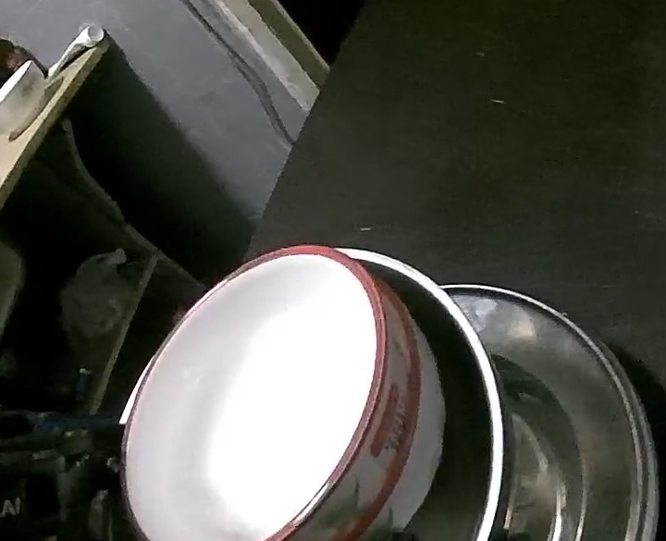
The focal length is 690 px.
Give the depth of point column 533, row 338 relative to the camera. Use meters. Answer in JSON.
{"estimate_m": 0.191}

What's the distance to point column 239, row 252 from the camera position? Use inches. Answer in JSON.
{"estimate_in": 57.3}

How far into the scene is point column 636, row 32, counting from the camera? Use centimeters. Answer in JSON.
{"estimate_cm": 33.0}

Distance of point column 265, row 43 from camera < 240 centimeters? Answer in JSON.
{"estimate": true}

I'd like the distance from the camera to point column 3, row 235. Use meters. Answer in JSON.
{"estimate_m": 1.031}

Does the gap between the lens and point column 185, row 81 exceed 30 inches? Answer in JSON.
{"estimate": true}

